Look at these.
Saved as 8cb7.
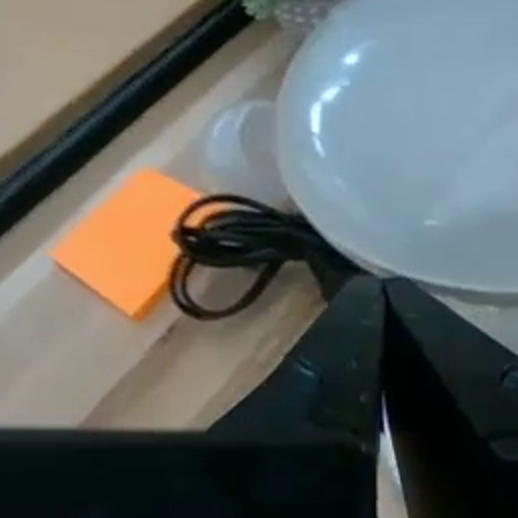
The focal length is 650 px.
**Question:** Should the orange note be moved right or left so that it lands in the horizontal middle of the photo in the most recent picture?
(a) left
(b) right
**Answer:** b

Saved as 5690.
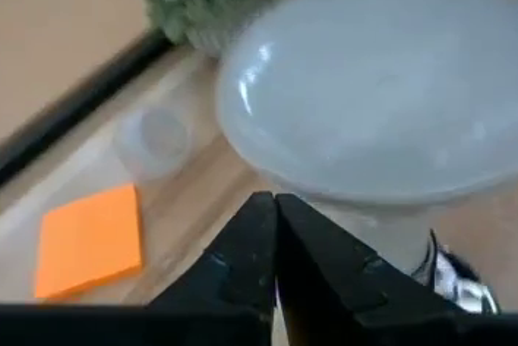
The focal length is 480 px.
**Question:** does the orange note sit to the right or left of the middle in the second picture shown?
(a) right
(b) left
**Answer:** b

